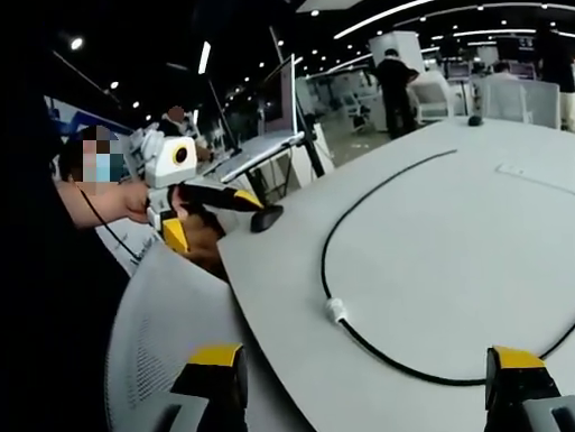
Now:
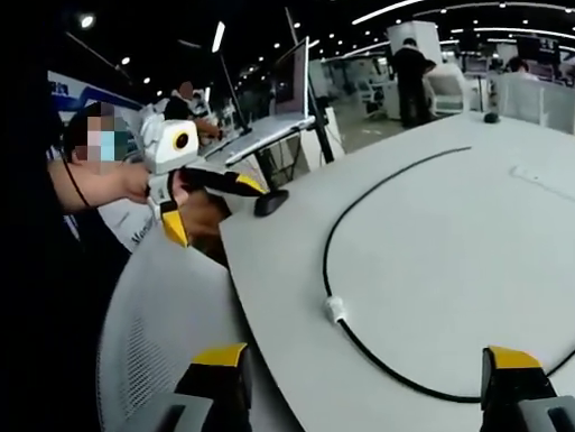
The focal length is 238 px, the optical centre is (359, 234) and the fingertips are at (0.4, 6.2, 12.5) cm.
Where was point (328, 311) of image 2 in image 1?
[329, 312]
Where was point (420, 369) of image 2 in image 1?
[421, 358]
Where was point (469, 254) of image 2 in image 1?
[462, 248]
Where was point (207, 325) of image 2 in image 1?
[212, 337]
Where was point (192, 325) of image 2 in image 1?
[197, 337]
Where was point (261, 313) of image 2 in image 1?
[264, 322]
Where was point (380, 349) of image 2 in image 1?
[381, 343]
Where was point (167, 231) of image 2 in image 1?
[168, 241]
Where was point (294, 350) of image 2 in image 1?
[299, 353]
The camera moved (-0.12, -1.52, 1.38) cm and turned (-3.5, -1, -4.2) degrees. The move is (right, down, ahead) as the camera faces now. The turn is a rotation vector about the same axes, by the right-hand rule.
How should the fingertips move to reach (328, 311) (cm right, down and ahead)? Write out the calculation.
Same point in image 1: (329, 312)
Lens distortion: small
With the camera's turn undone = (329, 312) rotated by (3.5, 1, 4.2) degrees = (329, 294)
Parallax in y = 294 - 311 = -17 px
Pixels from centre = 294 - 234 = 60 px
Depth = (focal length * move down - pixels from centre * move ahead) / parallax = (238 * (-1.52) - 60 * 1.38) / (-17) = (-361.76 - 82.8) / (-17) = -444.56 / (-17) = 26.2 cm
Right of the camera: about -3.5 cm
Down from the camera: about 8.9 cm
Offset = (right, down, depth) - fingertips = (-3.5, 8.9, 26.2) - (0.4, 6.2, 12.5) = (-3.9, 2.7, 13.7) cm
If I closed now, would that point be between the fingertips? no
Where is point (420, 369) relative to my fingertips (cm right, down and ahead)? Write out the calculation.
Same point in image 1: (421, 358)
Lens distortion: too large to triangulate
Estimated depth: about 19.5 cm
Right of the camera: about 5.8 cm
Down from the camera: about 12.9 cm
Offset = (right, down, depth) - fingertips = (5.8, 12.9, 19.5) - (0.4, 6.2, 12.5) = (5.4, 6.7, 7.0) cm
If I closed now, would that point be between the fingertips? no
